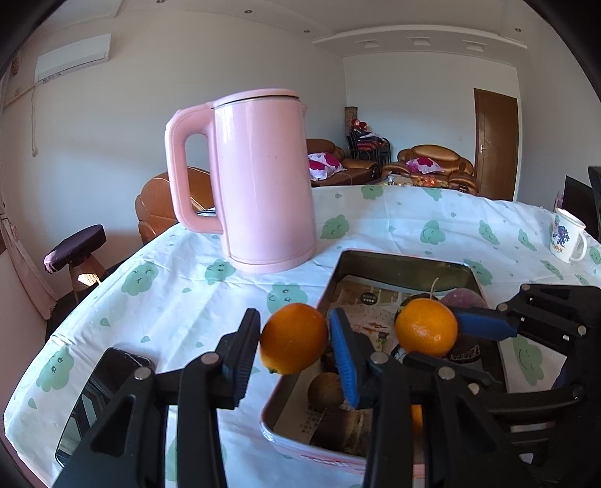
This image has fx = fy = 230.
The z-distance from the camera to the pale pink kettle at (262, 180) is twenty-six centimetres.
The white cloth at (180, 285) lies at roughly twenty-eight centimetres from the camera.
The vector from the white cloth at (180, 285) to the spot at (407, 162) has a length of three hundred seventy-one centimetres.
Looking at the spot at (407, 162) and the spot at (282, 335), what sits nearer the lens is the spot at (282, 335).
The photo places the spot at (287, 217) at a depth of twenty-eight centimetres.
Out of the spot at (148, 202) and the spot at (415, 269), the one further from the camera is the spot at (148, 202).
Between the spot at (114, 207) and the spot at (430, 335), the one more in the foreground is the spot at (430, 335).
